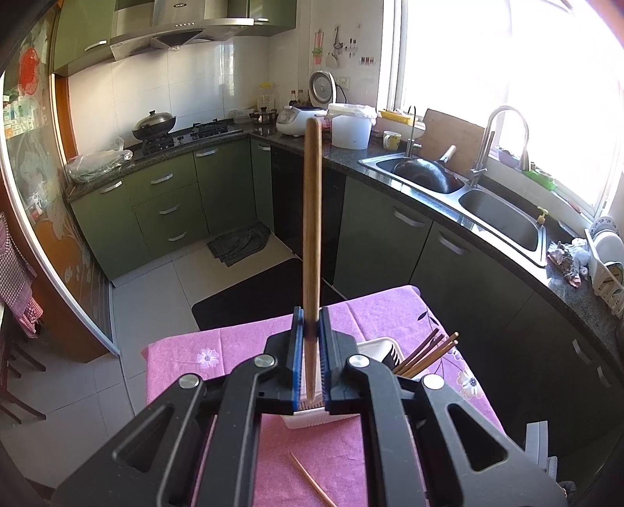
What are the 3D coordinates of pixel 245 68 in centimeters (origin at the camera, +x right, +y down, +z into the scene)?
(-54.3, -160.5, 152.4)

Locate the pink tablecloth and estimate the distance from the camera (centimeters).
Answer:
(234, 351), 39.5 centimeters

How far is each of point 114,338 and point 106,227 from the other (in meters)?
0.69

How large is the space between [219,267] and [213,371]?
1.31 metres

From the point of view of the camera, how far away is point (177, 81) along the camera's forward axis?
126.6 centimetres

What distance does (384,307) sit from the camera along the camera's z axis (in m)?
0.48

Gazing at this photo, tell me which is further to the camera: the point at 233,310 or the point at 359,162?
the point at 233,310

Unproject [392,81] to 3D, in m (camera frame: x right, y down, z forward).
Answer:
(0.519, -1.085, 1.131)

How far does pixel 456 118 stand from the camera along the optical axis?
89.0 cm

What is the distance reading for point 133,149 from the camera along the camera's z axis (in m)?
1.27

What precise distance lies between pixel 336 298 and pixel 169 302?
1.04 meters

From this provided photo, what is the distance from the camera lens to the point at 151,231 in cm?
135.2

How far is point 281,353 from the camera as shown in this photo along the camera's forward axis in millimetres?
87

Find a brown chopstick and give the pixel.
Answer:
(312,218)

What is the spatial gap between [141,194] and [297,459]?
152.4 centimetres

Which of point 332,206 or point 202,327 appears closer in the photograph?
point 332,206

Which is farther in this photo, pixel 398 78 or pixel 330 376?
pixel 398 78

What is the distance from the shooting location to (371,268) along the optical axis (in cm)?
103.6

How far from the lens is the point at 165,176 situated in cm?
122.2

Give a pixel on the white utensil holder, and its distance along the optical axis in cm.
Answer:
(376, 345), 25.3 cm
